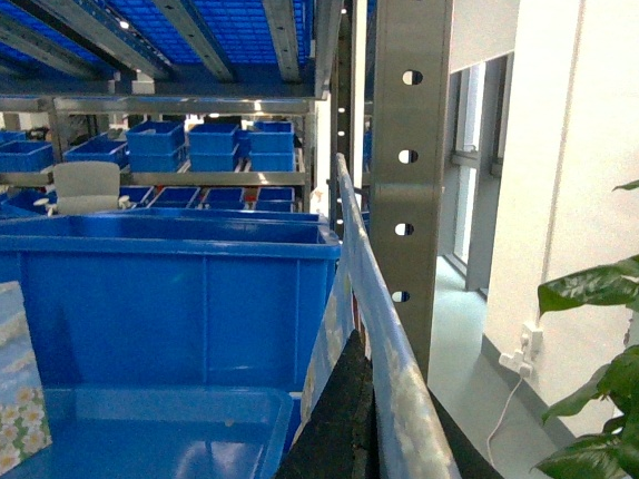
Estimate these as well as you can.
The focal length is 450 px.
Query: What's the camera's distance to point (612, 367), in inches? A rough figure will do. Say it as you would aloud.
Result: Thirty-five inches.
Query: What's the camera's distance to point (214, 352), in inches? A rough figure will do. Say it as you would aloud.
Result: Nineteen inches.
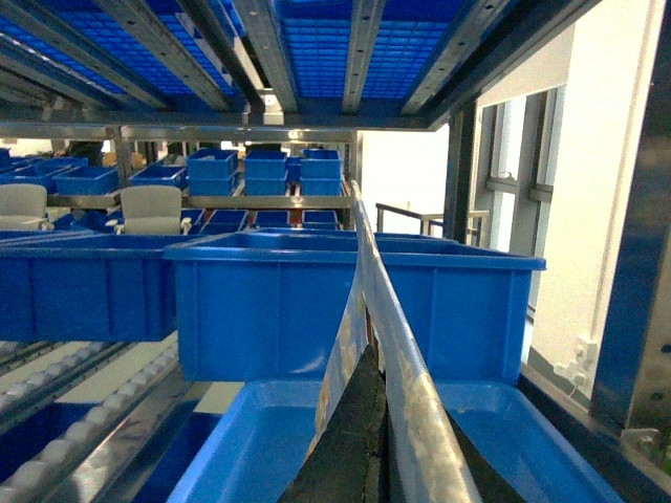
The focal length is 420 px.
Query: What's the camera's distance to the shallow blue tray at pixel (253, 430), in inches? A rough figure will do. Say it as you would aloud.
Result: Eighteen inches.
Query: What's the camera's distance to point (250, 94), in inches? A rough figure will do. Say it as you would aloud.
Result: Thirty-eight inches.
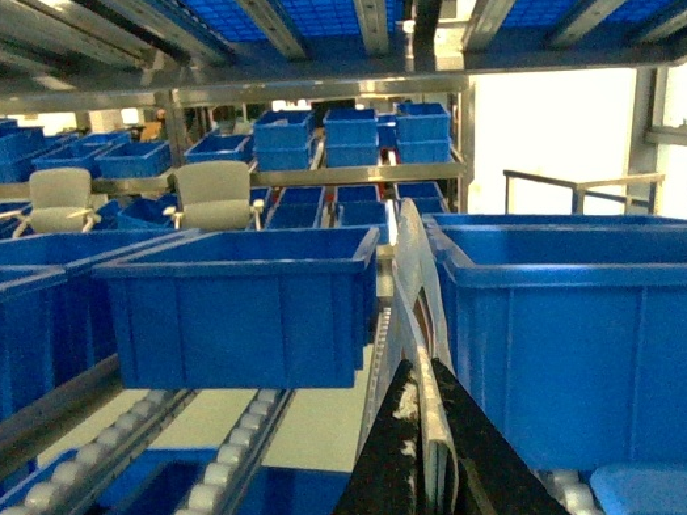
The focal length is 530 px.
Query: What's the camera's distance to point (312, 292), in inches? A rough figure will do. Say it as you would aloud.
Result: Twenty-six inches.
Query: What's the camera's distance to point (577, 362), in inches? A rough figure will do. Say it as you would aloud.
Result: Sixteen inches.
